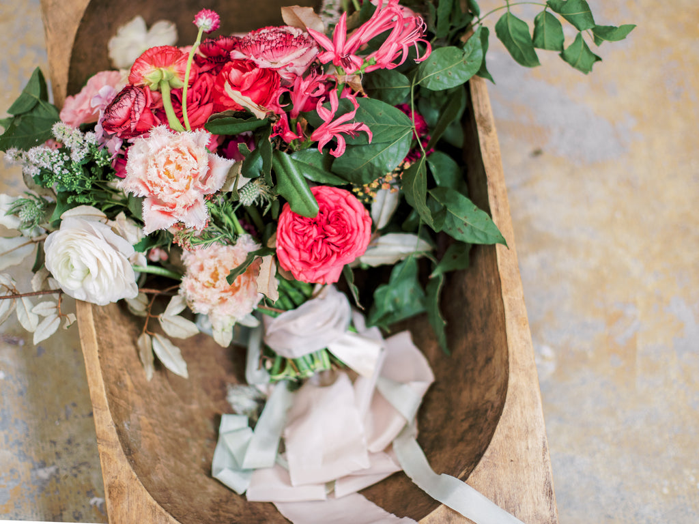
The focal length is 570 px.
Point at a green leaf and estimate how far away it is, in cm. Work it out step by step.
Location: (436, 312)
Opposite edges: (433, 278), (441, 350)
Size in pixels = √((441 - 433)² + (350 - 278)²) = 72 px
Actual size ≈ 6.6 cm
Distance = focal length × actual size / size in pixels = 570 × 6.6 / 72 = 52.2 cm
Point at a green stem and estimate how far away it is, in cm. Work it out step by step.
Location: (187, 79)
Opposite edges: (184, 126), (199, 28)
Size in pixels = √((199 - 184)² + (126 - 28)²) = 99 px
Actual size ≈ 6.3 cm
Distance = focal length × actual size / size in pixels = 570 × 6.3 / 99 = 36.3 cm
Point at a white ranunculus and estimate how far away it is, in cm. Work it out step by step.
Location: (91, 262)
Opposite edges: (53, 232), (134, 296)
Size in pixels = √((134 - 53)² + (296 - 232)²) = 103 px
Actual size ≈ 7.2 cm
Distance = focal length × actual size / size in pixels = 570 × 7.2 / 103 = 39.8 cm
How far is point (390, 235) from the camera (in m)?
0.493
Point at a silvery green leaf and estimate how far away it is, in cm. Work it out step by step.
Location: (394, 249)
Opposite edges: (359, 257), (426, 241)
Size in pixels = √((426 - 359)² + (257 - 241)²) = 69 px
Actual size ≈ 6.0 cm
Distance = focal length × actual size / size in pixels = 570 × 6.0 / 69 = 49.6 cm
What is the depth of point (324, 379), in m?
0.541
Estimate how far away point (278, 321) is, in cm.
48.2
